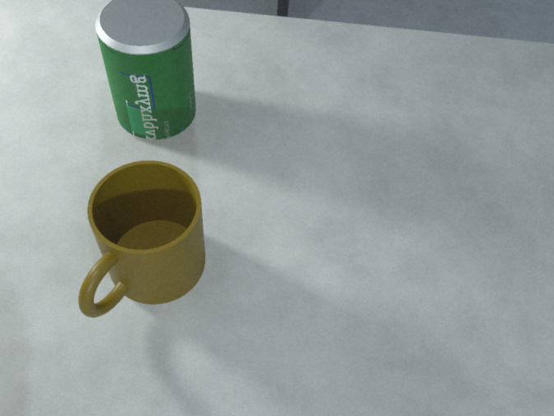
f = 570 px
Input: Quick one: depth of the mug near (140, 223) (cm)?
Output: 46.8 cm.
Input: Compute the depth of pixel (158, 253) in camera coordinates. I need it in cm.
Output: 37.3 cm.
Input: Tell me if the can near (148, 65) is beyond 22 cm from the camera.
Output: Yes.
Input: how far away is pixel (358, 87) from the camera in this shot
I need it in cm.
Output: 57.9 cm.
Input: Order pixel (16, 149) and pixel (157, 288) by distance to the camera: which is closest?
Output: Pixel (157, 288).
